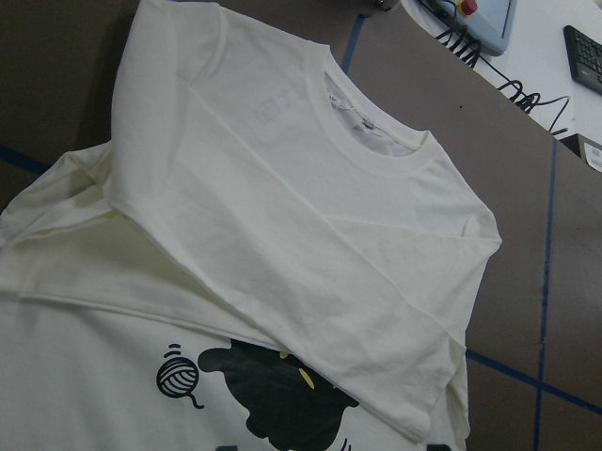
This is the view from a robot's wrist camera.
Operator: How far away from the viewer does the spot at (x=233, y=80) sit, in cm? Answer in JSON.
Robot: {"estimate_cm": 42.3}
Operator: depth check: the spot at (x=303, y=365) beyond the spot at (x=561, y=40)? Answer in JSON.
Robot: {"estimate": false}
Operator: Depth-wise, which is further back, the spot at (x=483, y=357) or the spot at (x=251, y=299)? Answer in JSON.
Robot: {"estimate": "spot at (x=483, y=357)"}
